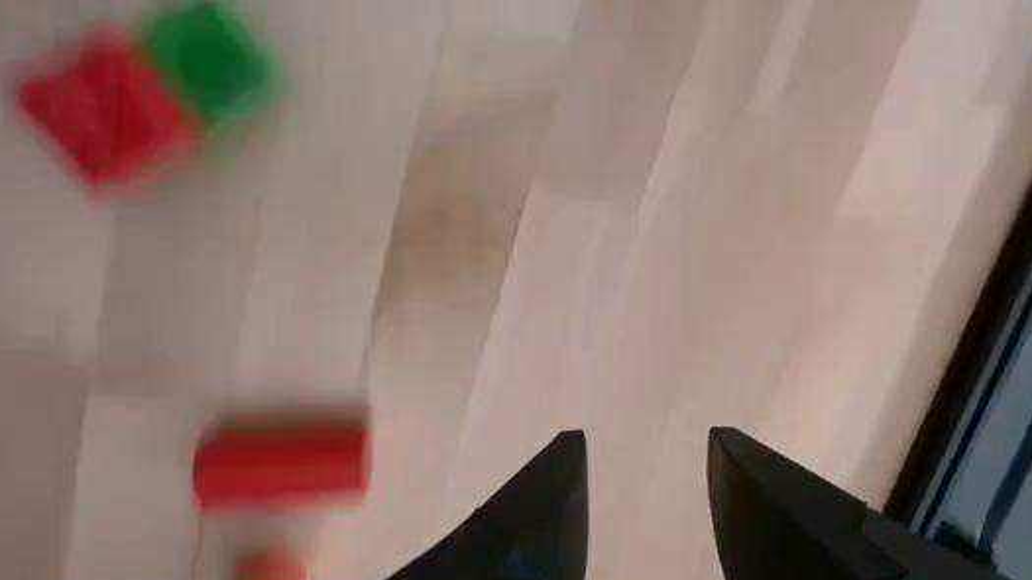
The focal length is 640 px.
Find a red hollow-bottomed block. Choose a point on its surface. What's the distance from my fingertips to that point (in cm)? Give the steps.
Where the fingertips would meet: pixel (630, 464), depth ≈ 10.9 cm
Red hollow-bottomed block: pixel (282, 468), depth ≈ 24.1 cm
Ahead = object depth - fingertip depth = 24.1 - 10.9 = 13.2 cm
Right of the fingertips ≈ -11.9 cm
Down from the fingertips ≈ 2.4 cm
Straight-line distance = √(ahead² + right² + down²) = √(13.2² + (-11.9)² + 2.4²) = 17.9 cm
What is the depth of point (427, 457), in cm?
27.9
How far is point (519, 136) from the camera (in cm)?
25.0
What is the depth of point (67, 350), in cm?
23.2
